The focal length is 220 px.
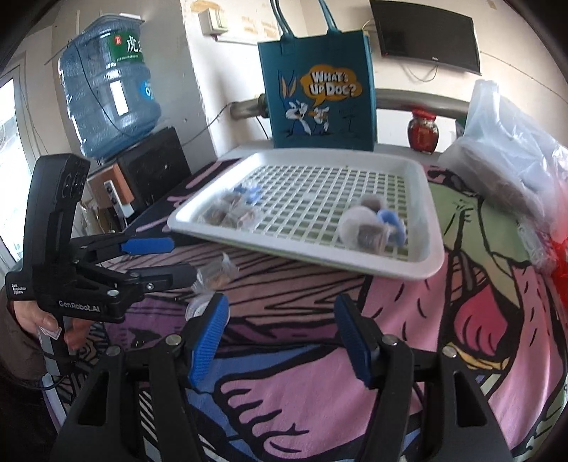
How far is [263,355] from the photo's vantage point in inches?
5.82

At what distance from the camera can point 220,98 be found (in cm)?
53.2

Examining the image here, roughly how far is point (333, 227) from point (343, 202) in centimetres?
5.2

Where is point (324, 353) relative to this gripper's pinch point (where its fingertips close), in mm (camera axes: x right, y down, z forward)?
(30, 46, 12)

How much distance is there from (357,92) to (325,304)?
1.427 ft

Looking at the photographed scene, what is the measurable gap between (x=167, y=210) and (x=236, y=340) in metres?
0.297

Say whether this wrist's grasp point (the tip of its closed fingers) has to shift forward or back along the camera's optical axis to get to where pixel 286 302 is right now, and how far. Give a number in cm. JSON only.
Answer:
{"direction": "forward", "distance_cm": 5.4}

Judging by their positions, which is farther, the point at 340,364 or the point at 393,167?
the point at 393,167

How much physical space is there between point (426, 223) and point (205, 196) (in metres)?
0.291

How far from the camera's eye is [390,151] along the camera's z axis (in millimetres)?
428

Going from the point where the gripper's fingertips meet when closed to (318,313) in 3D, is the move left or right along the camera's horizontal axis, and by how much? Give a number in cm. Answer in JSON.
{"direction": "right", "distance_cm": 2.9}

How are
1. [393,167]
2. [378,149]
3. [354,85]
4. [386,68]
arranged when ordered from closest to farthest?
[393,167] < [354,85] < [378,149] < [386,68]

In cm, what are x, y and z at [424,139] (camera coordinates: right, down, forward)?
(33.1, -23.4, 38.9)

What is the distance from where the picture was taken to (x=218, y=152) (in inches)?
22.85

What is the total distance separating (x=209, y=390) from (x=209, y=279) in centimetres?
10.5

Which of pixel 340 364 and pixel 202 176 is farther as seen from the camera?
pixel 202 176

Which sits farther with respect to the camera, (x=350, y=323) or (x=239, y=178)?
(x=239, y=178)

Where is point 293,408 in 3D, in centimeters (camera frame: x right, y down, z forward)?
(0.8, 11.1, 11.2)

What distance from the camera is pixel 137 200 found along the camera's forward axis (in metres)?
0.439

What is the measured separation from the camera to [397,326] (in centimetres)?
14.4

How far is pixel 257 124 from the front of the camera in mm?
725

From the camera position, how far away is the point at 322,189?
0.978ft

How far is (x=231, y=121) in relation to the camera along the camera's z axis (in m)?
0.599

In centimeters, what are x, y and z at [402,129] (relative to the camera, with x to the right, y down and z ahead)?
(84.4, -77.0, 121.4)

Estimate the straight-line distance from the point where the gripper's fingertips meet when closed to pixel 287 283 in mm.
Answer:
70

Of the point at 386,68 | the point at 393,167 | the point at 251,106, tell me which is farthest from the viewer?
the point at 386,68

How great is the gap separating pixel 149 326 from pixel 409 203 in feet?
1.090
